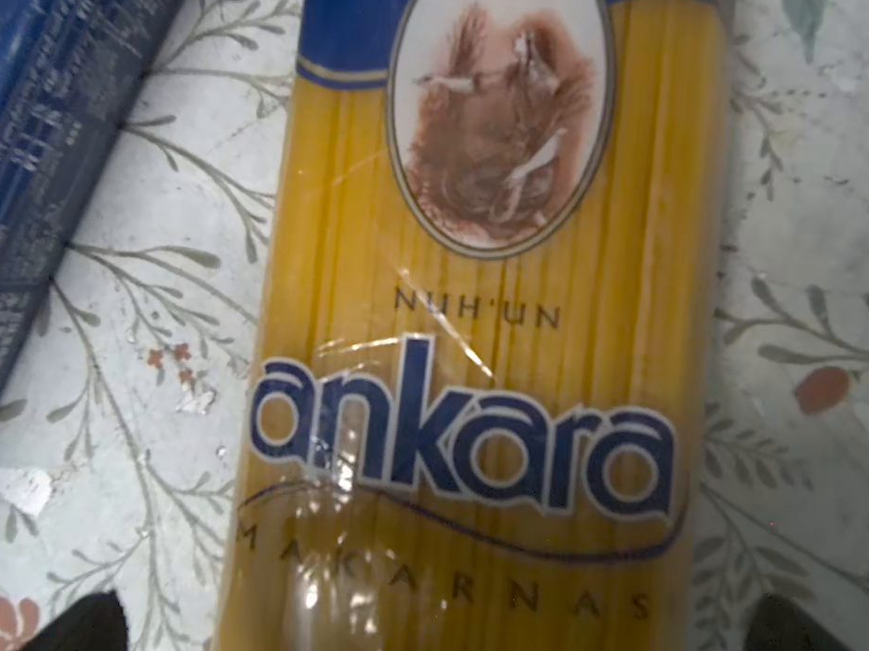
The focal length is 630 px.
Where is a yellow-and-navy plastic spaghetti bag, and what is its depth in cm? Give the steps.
Position in the image: (484, 308)
Endpoints: (266, 267), (711, 307)
Apparent span = sqrt((711 - 266)^2 + (307 - 267)^2) = 447 px
Real span ≈ 7.8 cm
Depth = focal length * real span / apparent span = 630 * 7.8 / 447 = 11.0 cm
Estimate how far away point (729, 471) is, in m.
0.123
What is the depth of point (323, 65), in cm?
11.3
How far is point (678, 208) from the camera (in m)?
0.106
